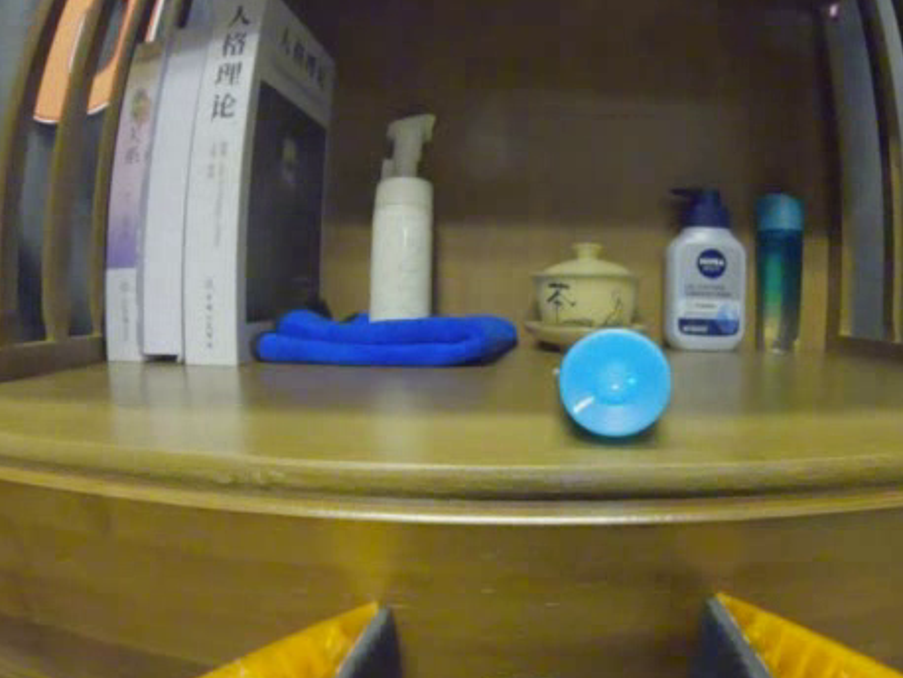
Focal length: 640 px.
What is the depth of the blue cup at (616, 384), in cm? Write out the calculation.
Real size ~ 3.1 cm
Edge pixels: (558, 384), (671, 384)
Size in the image = 671 - 558 = 113 px
Depth = focal length * real size / size in the image = 640 * 3.1 / 113 = 17.6 cm
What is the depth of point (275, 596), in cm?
13.5
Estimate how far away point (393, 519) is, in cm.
13.5
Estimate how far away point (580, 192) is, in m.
0.497
